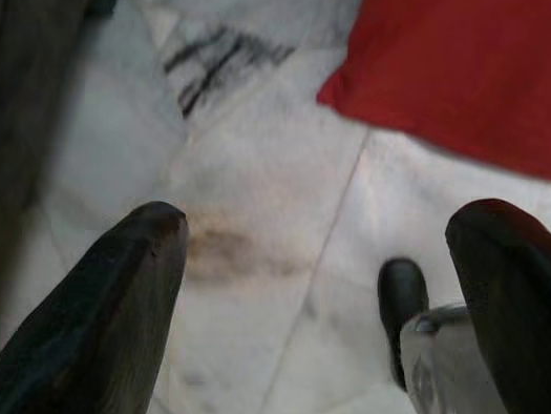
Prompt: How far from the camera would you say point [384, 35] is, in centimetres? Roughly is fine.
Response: 47 cm.

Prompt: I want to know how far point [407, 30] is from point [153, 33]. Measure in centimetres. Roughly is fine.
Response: 42 cm.

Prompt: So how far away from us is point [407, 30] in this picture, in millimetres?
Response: 451 mm.

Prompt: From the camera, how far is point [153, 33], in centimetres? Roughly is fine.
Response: 68 cm.

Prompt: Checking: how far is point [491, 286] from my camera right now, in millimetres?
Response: 81 mm.

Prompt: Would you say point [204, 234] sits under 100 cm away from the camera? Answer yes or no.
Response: Yes.

